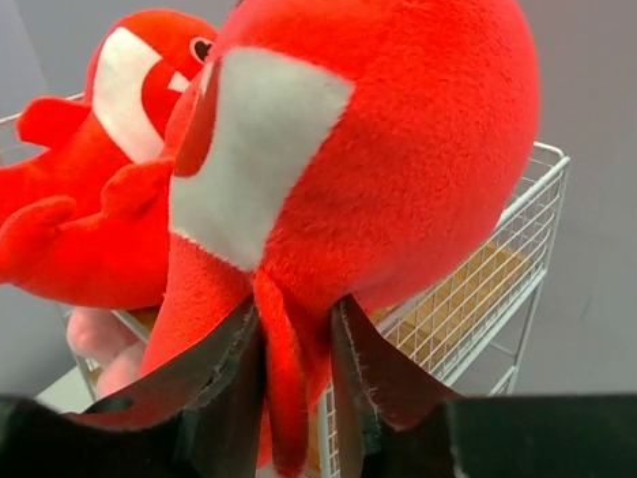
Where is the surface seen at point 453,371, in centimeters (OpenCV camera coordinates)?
(6.8, 6.6, 26.9)

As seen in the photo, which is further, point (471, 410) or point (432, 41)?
point (432, 41)

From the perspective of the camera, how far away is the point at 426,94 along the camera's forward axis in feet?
0.361

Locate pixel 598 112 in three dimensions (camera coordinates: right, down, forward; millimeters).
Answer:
(174, -79, 331)

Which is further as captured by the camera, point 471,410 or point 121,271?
point 121,271

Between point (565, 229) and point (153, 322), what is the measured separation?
285 millimetres

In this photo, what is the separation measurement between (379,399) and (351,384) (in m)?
0.012

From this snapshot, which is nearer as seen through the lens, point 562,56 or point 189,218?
point 189,218

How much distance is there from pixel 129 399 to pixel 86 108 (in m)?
0.292

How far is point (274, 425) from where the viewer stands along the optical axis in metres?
0.124

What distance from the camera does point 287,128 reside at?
0.363 ft

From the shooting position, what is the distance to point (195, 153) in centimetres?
12.7

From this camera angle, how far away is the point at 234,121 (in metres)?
0.116

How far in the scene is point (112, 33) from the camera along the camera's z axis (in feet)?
1.074

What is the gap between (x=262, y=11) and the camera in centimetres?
11.1

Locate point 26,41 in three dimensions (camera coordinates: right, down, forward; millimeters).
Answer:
(-354, -240, 645)

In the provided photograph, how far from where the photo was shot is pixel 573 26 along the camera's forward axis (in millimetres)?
318

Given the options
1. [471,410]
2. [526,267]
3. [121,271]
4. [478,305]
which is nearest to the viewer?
[471,410]

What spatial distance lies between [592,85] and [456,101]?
263 mm

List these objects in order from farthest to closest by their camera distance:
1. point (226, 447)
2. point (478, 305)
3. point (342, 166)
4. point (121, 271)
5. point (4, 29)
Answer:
point (4, 29), point (478, 305), point (121, 271), point (342, 166), point (226, 447)

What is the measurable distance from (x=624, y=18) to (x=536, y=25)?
0.159 feet

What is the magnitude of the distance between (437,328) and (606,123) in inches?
7.01

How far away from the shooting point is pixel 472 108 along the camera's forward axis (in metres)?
0.114
